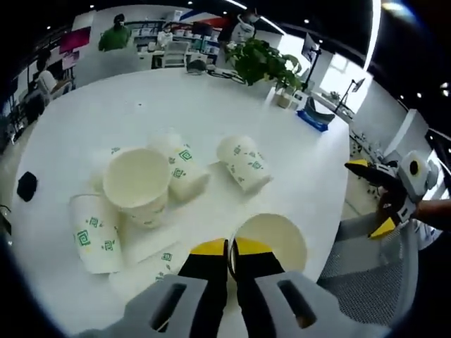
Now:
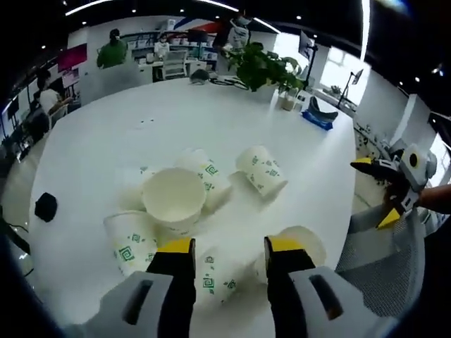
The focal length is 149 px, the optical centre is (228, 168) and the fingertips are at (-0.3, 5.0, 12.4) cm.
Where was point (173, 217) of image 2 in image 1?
[130, 203]
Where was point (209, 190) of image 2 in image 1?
[180, 177]
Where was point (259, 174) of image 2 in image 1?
[241, 166]
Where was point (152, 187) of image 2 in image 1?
[115, 167]
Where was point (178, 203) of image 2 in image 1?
[140, 188]
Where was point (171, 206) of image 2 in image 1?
[132, 190]
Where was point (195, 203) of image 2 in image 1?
[157, 188]
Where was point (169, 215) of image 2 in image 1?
[128, 200]
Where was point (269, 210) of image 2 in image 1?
[248, 207]
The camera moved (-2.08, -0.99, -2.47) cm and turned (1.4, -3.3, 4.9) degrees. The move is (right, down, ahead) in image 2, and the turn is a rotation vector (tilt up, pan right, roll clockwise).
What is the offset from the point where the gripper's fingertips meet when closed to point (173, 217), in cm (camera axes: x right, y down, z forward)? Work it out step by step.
Match in image 1: (130, 203)
Lens distortion: too large to triangulate
Depth ≈ 13.4 cm
Right of the camera ≈ -5.5 cm
Down from the camera ≈ 4.8 cm
Offset = (right, down, depth) - fingertips = (-5.5, 4.8, 13.4) - (-0.3, 5.0, 12.4) = (-5.2, -0.2, 1.0) cm
If I closed now, would that point be between the fingertips? no
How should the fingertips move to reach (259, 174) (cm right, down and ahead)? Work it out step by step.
Match in image 1: (241, 166)
Lens distortion: small
With the camera's turn undone = (241, 166) rotated by (-1.4, 3.3, -4.9) degrees = (250, 168)
Parallax in x = 250 - 259 = -9 px, too small to triangulate
Depth ≈ 24.0 cm
Right of the camera = (x - centre x) · depth / focal length = (259 - 228) · 24.0 / 149 = 5.0 cm
Down from the camera = (y - centre y) · depth / focal length = (174 - 168) · 24.0 / 149 = 1.0 cm
Offset = (right, down, depth) - fingertips = (5.0, 1.0, 24.0) - (-0.3, 5.0, 12.4) = (5.3, -4.0, 11.6) cm
If I closed now, would that point be between the fingertips? no
